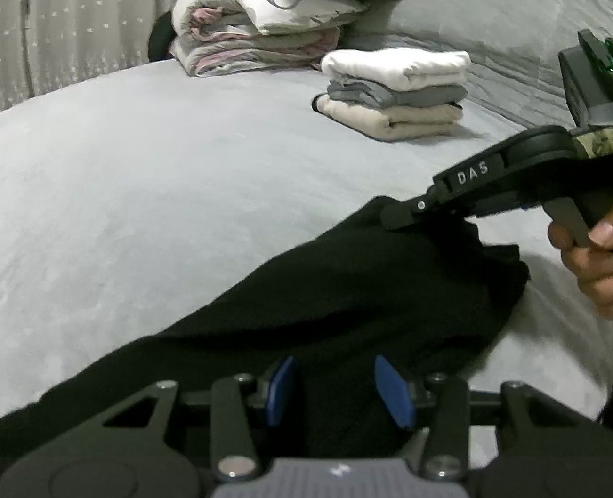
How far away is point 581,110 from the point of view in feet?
0.48

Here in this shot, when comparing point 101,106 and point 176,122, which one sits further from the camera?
point 101,106

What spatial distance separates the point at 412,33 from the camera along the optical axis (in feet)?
2.67

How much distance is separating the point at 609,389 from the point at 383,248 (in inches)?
7.84

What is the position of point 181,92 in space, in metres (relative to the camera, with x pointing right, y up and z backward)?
(-0.294, 0.367, -0.722)

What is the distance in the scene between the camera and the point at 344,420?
14.8cm

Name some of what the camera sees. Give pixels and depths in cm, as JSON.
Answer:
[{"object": "black garment", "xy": [333, 295], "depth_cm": 19.3}, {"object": "grey bed", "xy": [121, 191], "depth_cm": 34.0}]

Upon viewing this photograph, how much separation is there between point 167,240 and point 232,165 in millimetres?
148

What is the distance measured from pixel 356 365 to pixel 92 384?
0.448ft

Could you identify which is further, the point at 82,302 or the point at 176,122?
the point at 176,122

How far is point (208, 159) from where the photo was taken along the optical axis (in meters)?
0.40

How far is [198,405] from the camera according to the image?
92 millimetres

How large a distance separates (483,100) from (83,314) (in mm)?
846

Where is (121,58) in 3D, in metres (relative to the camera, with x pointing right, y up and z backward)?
(-1.306, 1.335, -1.924)

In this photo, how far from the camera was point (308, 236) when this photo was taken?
28.5 centimetres

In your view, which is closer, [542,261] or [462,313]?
[462,313]

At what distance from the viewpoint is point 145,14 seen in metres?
1.83

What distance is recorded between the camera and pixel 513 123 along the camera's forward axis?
2.072 ft
